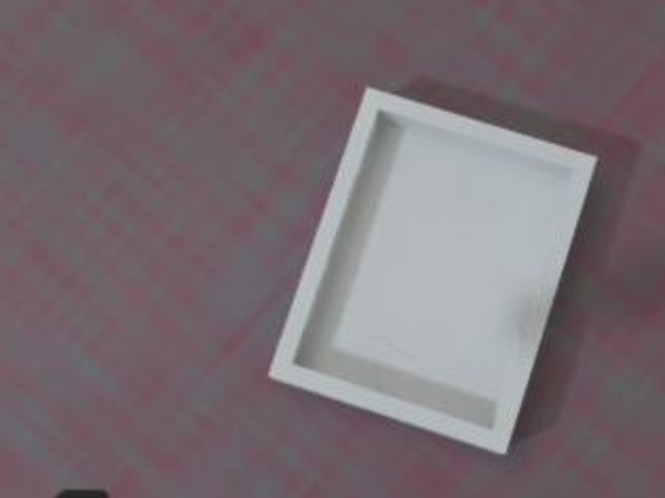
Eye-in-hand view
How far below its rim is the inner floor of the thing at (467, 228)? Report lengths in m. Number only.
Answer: 0.008
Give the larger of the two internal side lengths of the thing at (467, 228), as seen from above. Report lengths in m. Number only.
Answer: 0.064
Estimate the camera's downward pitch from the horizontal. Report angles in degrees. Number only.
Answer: 77
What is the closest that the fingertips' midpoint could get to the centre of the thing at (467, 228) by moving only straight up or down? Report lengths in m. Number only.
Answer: 0.053
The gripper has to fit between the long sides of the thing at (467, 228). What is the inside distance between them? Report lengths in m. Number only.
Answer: 0.048
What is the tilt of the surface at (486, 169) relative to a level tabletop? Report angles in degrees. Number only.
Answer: 0
